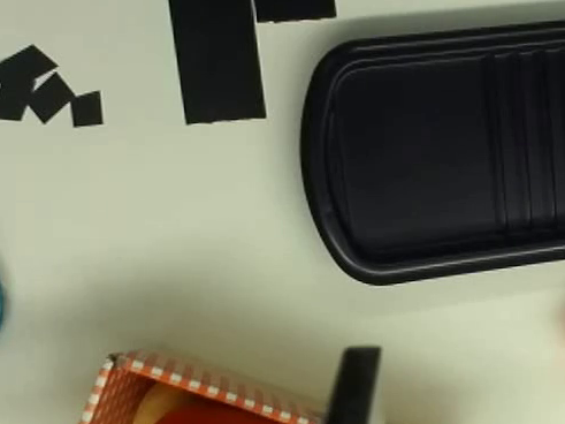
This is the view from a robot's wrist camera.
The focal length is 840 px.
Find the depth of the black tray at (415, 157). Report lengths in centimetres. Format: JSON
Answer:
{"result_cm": 55}
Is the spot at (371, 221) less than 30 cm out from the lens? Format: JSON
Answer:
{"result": false}
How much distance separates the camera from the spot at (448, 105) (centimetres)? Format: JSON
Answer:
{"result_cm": 54}
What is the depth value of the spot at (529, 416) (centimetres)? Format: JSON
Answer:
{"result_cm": 58}
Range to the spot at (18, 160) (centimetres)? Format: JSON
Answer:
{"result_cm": 57}
